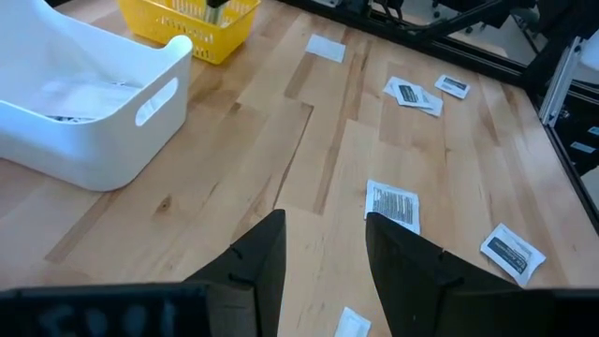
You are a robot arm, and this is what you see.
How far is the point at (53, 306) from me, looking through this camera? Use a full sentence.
The distance from the camera to the point at (53, 306) is 3.6 cm.

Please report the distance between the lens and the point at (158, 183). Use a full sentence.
In this image, the depth of the point at (158, 183) is roughly 25.8 cm.

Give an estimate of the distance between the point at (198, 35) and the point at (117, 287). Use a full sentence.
Taking depth into account, the point at (198, 35) and the point at (117, 287) are 37.9 cm apart.

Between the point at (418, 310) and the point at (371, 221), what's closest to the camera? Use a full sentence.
Of the point at (418, 310) and the point at (371, 221), the lower depth value goes to the point at (418, 310).

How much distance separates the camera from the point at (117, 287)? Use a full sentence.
In camera coordinates, the point at (117, 287) has a depth of 3.6 cm.

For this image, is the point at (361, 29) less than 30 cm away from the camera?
no

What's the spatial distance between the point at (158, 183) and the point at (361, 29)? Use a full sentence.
The distance from the point at (158, 183) to the point at (361, 29) is 47.5 cm.

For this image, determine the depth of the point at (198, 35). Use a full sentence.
Measured from the camera, the point at (198, 35) is 35.7 cm away.

